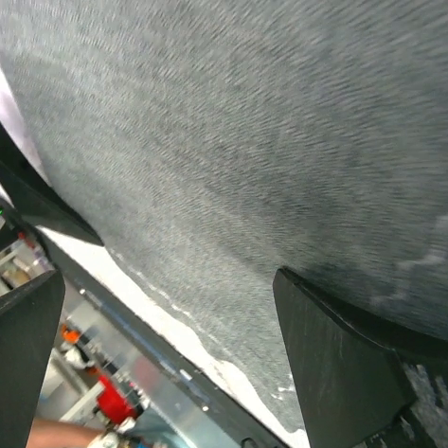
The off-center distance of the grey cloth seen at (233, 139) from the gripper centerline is 2.3 centimeters right.
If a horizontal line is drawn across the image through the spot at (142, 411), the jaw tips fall above it.
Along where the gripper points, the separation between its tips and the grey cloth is 2.1 centimeters.
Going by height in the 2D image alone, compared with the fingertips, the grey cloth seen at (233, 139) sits higher.
